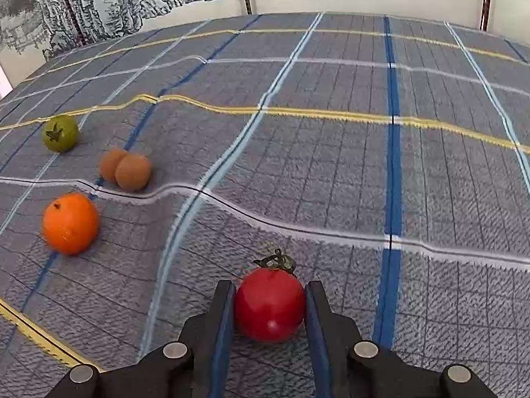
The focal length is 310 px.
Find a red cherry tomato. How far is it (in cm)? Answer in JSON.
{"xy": [269, 304], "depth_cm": 10.7}
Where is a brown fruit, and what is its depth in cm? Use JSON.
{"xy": [133, 173], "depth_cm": 19.1}
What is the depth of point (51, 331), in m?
0.134
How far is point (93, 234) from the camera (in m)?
0.170
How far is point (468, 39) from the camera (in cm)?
33.6
